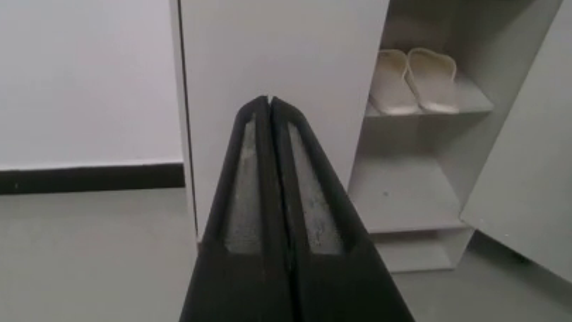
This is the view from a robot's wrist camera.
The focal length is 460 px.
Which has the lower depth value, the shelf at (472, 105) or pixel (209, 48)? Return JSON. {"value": "pixel (209, 48)"}
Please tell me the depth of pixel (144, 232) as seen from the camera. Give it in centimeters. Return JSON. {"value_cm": 90.8}
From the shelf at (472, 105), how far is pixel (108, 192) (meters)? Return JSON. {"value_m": 0.714}
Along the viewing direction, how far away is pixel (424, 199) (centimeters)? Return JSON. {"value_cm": 86.1}
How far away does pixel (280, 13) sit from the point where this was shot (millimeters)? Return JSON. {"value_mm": 496}
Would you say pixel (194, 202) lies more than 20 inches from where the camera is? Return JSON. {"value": true}
